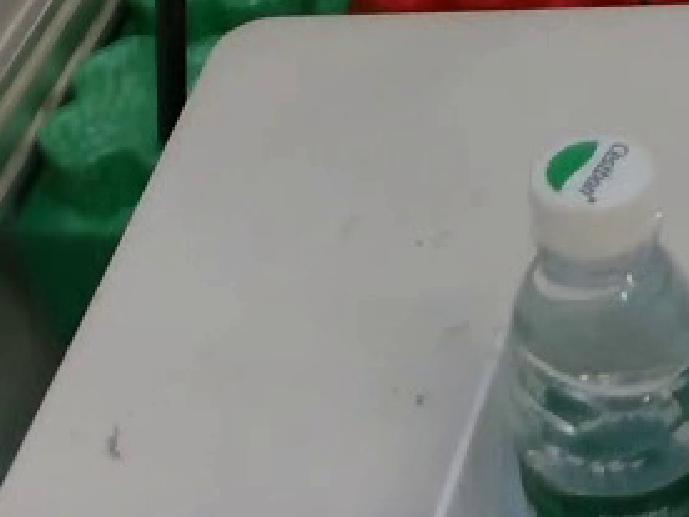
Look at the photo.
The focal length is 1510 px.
Of the spot at pixel (278, 21) and the white open box near (475, 480), which is a longer way from the camera?
The spot at pixel (278, 21).

Of the spot at pixel (473, 211) and the spot at pixel (625, 248), which is a longer way from the camera?
The spot at pixel (473, 211).

Of the spot at pixel (11, 293) and the spot at pixel (218, 206), which is a longer way from the camera?
The spot at pixel (11, 293).

